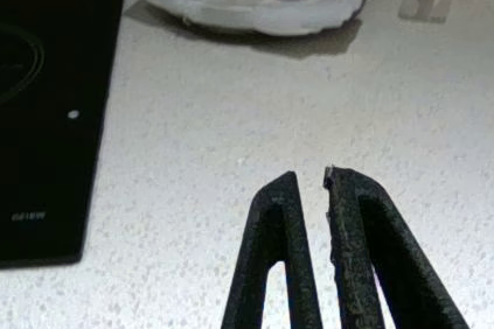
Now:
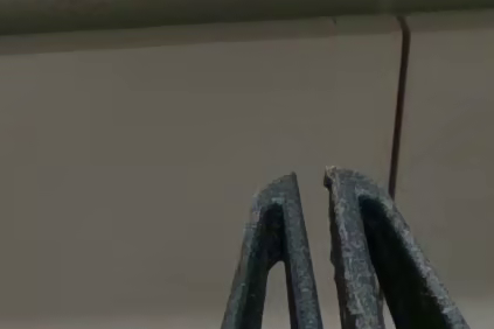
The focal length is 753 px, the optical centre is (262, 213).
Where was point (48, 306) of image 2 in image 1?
out of view
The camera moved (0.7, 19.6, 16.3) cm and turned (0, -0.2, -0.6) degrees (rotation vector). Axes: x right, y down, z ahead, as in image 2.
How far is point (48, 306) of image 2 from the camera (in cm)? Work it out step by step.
Match in image 1: out of view, so can't triangulate
Depth by eye ≈ 35.7 cm
